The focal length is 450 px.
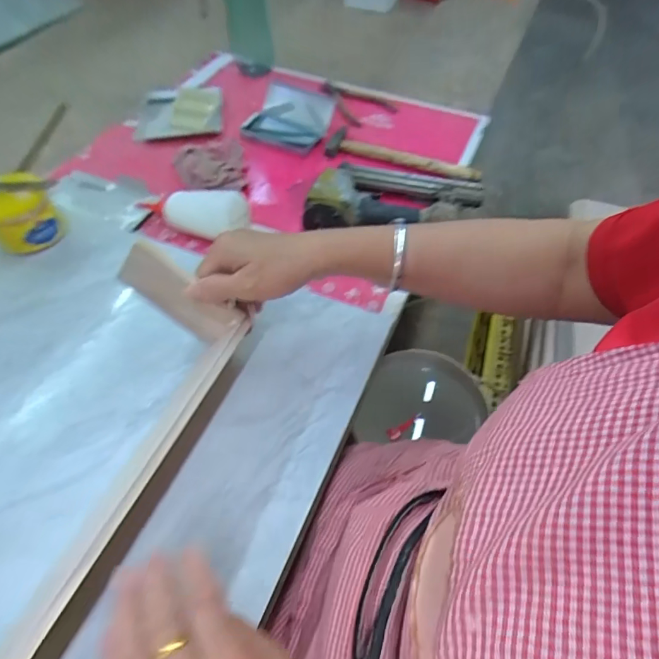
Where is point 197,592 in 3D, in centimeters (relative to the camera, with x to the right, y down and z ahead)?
(-7.7, 15.7, 28.1)

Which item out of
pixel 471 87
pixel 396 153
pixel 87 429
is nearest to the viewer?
pixel 87 429

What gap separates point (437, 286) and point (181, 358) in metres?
0.275

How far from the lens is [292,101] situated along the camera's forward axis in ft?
2.501

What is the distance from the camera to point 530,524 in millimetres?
176

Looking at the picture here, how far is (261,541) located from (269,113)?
0.683m

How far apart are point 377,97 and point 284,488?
72.8 centimetres

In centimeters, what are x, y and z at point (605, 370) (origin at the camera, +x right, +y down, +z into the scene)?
(14.2, 2.1, 21.9)

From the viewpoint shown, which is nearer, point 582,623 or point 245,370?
point 582,623

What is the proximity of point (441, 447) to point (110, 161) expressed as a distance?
2.105 ft

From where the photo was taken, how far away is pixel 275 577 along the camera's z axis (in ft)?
1.206

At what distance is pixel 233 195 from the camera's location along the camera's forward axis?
1.946 ft

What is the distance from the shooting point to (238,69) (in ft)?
2.841

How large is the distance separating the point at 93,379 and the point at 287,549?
26.3 cm

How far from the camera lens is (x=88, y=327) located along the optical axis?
52.4cm

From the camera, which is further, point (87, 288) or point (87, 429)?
point (87, 288)

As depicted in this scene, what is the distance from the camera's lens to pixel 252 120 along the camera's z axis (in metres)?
0.771

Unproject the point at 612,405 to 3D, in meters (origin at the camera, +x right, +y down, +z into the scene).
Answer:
(0.128, 0.034, 0.191)

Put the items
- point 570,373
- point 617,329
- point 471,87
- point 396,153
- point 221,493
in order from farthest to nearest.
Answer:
point 471,87, point 396,153, point 221,493, point 617,329, point 570,373

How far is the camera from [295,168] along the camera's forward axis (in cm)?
69.8

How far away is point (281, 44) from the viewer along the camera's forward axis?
1.020 meters

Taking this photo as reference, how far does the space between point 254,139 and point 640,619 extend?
76.4 cm

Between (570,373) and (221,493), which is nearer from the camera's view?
(570,373)
